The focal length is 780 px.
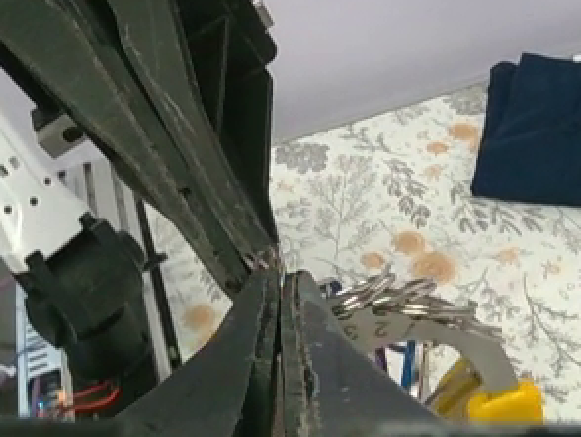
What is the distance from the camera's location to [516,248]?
0.69 meters

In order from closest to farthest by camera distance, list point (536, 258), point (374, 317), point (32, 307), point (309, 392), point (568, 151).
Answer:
point (309, 392) < point (374, 317) < point (32, 307) < point (536, 258) < point (568, 151)

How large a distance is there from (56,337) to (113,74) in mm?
436

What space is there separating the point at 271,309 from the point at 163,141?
0.229 ft

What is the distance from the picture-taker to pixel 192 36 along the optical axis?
20.8 centimetres

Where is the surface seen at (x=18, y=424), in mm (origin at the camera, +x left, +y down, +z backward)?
(12, 9, -35)

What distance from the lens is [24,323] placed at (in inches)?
28.26

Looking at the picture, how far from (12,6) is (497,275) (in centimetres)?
56.8

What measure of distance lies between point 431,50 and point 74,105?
80.7cm

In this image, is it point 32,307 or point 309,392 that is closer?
point 309,392

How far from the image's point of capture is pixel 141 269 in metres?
0.59

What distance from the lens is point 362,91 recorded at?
0.94 m

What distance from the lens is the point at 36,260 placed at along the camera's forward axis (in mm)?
538

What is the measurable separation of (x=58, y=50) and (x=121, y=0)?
0.059 feet

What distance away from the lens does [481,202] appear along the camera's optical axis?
0.74m

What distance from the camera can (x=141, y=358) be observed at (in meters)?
0.64

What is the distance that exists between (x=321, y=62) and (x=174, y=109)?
0.74 metres

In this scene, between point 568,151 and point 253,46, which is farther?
point 568,151

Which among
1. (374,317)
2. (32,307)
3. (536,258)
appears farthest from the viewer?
(536,258)

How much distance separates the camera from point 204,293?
2.337 feet

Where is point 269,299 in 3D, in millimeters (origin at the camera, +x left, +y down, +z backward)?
(3, 13, -125)

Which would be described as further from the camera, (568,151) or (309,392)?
(568,151)

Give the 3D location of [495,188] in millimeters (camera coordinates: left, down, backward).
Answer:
(-196, -29, -742)
